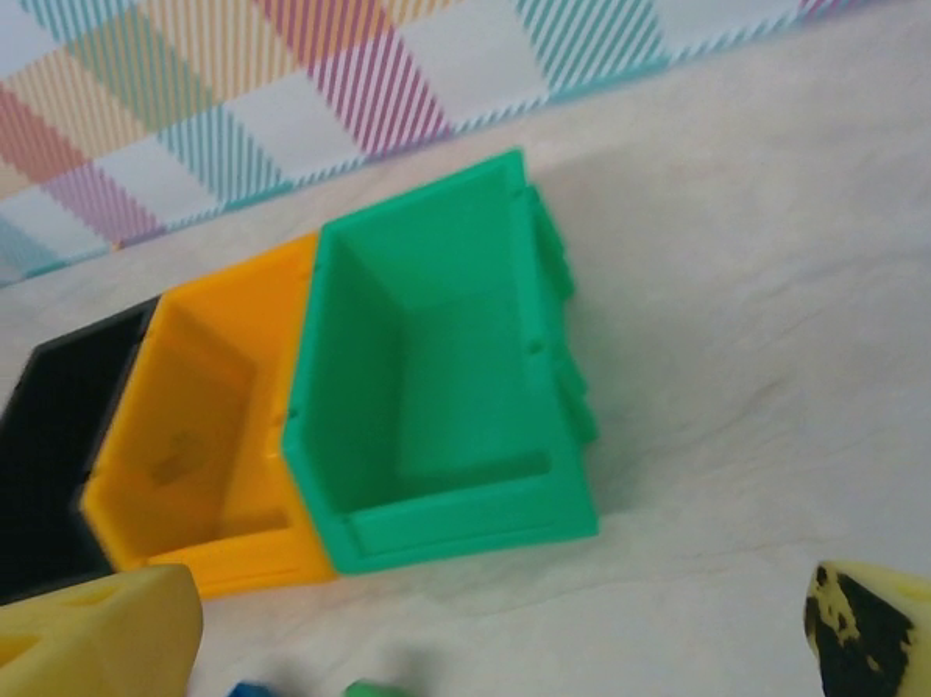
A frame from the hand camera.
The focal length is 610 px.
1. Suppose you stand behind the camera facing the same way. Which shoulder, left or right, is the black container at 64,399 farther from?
right
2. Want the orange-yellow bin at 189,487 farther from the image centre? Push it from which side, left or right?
right
